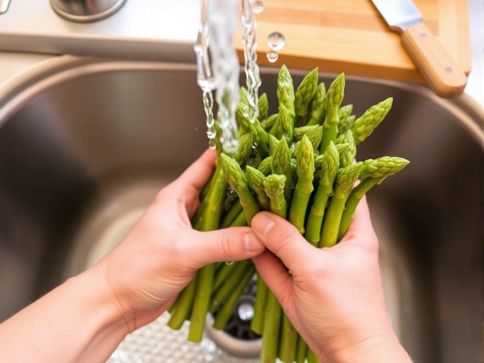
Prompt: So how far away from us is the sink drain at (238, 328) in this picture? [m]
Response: It's 0.705 m away.

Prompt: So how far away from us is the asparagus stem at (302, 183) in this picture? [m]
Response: It's 0.523 m away.

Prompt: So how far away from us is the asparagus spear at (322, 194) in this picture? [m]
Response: It's 0.542 m away.

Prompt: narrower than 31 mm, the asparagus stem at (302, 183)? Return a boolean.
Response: true

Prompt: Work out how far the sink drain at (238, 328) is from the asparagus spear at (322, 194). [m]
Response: I get 0.241 m.

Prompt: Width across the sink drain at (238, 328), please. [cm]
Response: 8.9 cm or so.

